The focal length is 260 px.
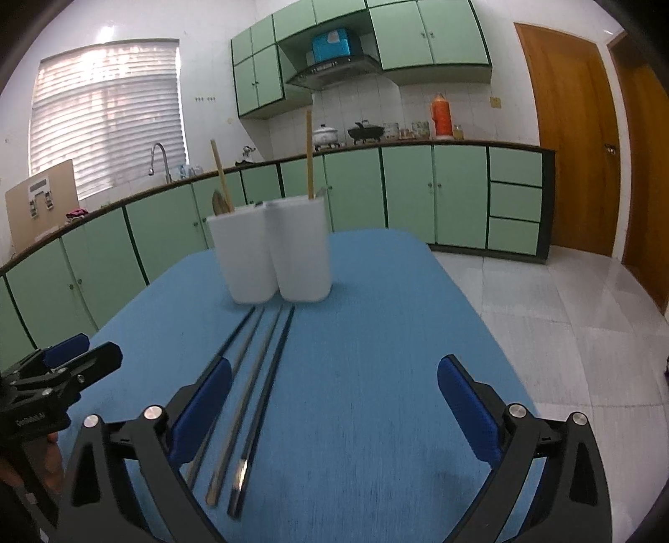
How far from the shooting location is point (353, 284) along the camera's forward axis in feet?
1.125

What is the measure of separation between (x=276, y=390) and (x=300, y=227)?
0.170 meters

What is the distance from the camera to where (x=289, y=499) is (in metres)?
0.109

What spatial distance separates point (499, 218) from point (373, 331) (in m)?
1.604

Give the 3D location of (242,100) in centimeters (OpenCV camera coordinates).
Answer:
(-92.6, -186.8, 198.3)

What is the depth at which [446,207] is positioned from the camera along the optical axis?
1545mm

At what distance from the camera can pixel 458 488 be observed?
3.92 inches

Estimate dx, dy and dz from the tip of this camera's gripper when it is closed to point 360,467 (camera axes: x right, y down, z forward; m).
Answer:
(0.015, 0.074, -0.002)

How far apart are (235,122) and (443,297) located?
272.1cm

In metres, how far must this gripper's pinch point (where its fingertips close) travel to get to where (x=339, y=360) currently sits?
0.093

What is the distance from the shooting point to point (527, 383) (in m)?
0.654

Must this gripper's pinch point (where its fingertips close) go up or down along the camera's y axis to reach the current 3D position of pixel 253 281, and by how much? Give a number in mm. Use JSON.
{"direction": "up", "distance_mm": 41}

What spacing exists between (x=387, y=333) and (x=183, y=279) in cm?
42.2

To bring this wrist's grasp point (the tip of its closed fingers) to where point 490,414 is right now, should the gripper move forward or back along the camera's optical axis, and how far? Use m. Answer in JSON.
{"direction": "back", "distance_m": 0.067}

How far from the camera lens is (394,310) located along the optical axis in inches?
10.78

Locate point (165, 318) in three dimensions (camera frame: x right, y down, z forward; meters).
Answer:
(-0.253, 0.051, 0.323)

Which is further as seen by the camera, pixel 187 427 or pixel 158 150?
pixel 158 150

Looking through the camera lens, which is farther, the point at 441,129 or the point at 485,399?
the point at 441,129

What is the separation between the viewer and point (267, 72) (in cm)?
171.3

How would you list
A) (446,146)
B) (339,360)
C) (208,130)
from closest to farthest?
1. (339,360)
2. (446,146)
3. (208,130)

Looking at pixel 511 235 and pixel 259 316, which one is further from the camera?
pixel 511 235

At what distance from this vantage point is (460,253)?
1644 mm

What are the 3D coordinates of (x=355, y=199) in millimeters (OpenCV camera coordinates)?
(158, -647, 1868)

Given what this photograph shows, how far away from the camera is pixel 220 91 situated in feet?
5.995

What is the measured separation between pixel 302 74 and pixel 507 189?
1.812 meters

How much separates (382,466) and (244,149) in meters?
2.692

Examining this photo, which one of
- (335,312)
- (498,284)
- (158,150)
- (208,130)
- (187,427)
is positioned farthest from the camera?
(208,130)
